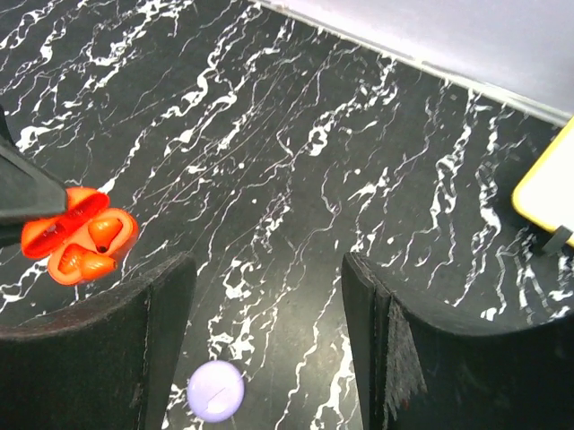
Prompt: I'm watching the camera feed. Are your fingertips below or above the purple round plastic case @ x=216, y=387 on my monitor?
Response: Above

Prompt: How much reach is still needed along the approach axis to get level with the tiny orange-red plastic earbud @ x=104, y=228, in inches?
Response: 1.2

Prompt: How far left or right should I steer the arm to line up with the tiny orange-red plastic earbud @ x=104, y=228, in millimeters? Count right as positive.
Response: -87

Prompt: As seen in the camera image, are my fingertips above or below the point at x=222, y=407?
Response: Above

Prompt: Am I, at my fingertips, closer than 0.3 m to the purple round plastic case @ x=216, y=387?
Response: Yes

